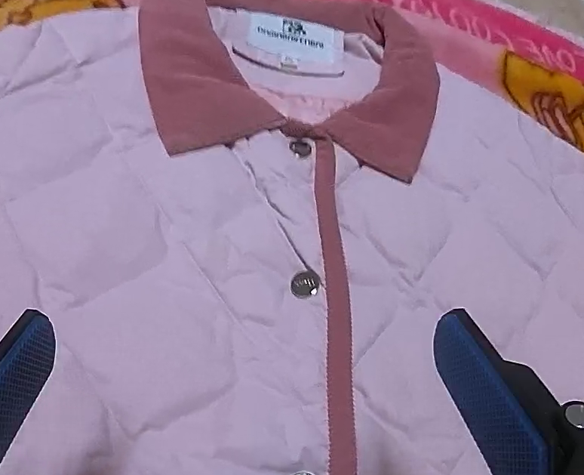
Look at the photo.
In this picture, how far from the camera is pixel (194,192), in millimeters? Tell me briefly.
The distance from the camera to pixel (194,192) is 246 mm.

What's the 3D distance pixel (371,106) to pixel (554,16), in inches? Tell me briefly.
The distance of pixel (371,106) from pixel (554,16) is about 22.5 in.

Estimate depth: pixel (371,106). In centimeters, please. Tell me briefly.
The distance from the camera to pixel (371,106) is 30.5 cm.

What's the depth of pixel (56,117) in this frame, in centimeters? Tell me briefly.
Pixel (56,117) sits 24.6 cm from the camera.

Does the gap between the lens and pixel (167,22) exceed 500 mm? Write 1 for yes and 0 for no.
0

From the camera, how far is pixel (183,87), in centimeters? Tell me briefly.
In camera coordinates, pixel (183,87) has a depth of 27.5 cm.

